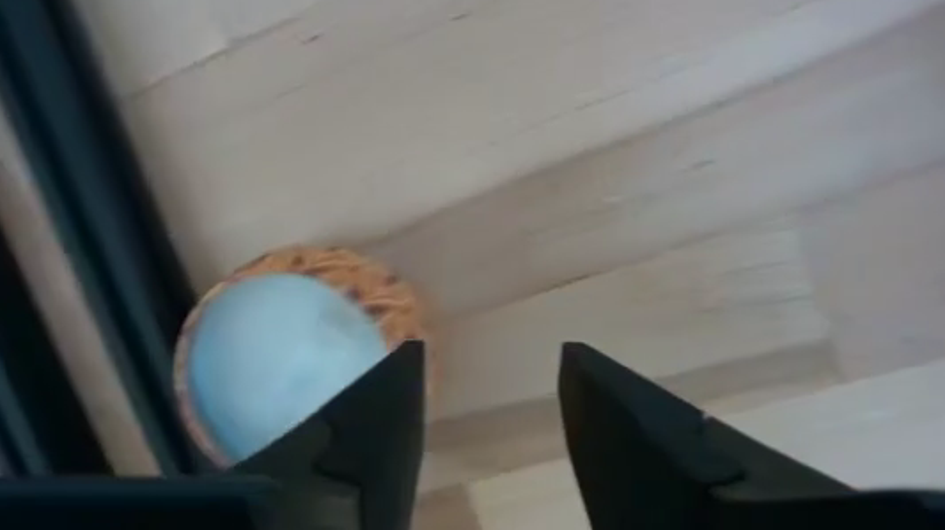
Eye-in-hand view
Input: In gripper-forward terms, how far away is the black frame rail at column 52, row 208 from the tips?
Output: 2.6 inches more.
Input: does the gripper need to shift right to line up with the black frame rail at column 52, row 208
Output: no
